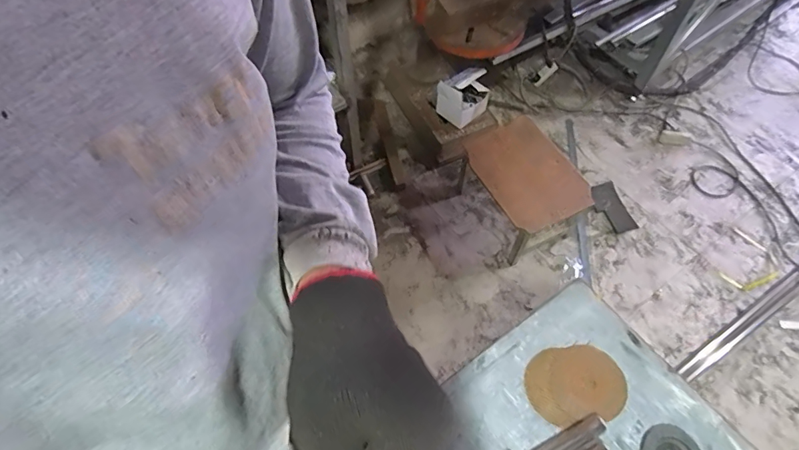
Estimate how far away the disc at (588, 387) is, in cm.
51.4
